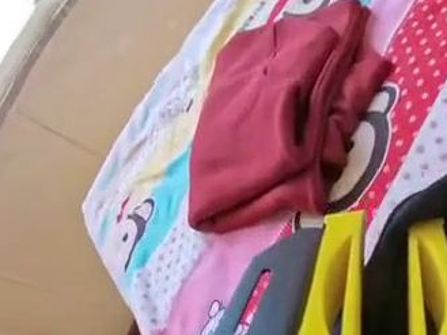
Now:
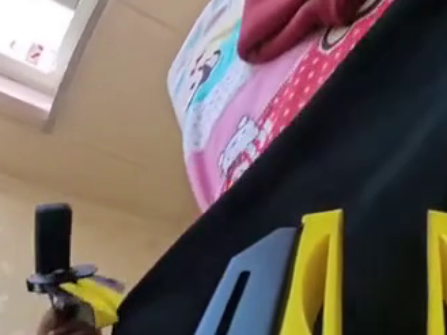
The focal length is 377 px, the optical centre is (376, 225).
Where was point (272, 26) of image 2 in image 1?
[234, 202]
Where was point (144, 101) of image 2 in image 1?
[48, 221]
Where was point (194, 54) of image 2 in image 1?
[117, 194]
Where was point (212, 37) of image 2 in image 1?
[138, 177]
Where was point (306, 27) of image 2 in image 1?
[274, 209]
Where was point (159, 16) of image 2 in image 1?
[61, 130]
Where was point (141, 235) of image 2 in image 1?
out of view
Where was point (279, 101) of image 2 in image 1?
hidden
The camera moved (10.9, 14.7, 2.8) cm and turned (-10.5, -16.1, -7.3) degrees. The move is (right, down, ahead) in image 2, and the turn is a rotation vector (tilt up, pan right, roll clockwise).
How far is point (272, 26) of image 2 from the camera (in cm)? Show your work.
Match in image 1: (234, 202)
Lens distortion: too large to triangulate
Depth by eye ≈ 49.0 cm
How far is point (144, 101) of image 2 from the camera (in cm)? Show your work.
Match in image 1: (48, 221)
Lens distortion: too large to triangulate
Depth by eye ≈ 144.3 cm
